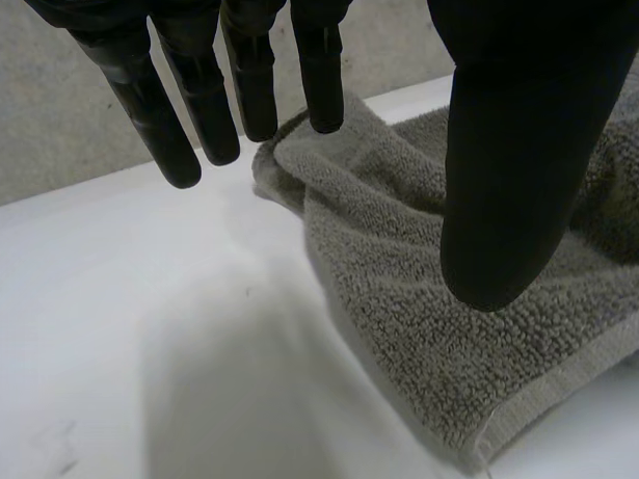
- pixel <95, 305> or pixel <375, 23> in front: Pixel <95, 305>.
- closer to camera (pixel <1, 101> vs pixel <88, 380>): Pixel <88, 380>.
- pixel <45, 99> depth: 60.2 centimetres.
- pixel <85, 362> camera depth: 32.5 centimetres.
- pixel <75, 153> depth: 64.2 centimetres.
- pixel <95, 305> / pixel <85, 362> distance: 6.6 centimetres.
